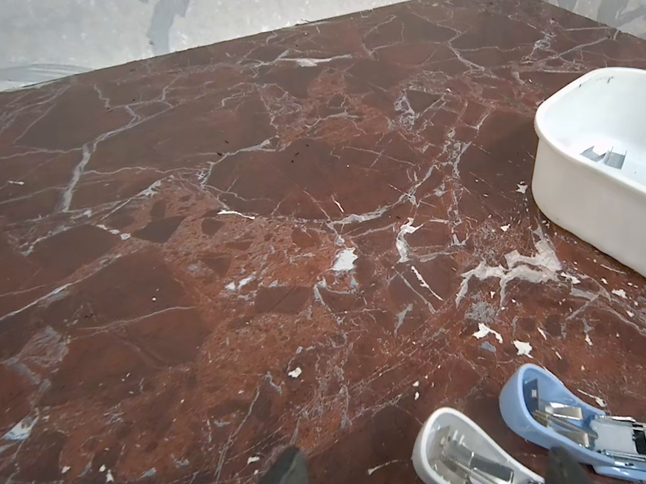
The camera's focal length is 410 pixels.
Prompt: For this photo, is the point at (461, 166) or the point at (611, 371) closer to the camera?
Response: point at (611, 371)

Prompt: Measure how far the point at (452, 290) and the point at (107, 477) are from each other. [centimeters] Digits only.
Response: 18.9

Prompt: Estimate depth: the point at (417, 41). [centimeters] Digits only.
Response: 51.7

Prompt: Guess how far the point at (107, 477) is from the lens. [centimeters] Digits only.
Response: 21.2

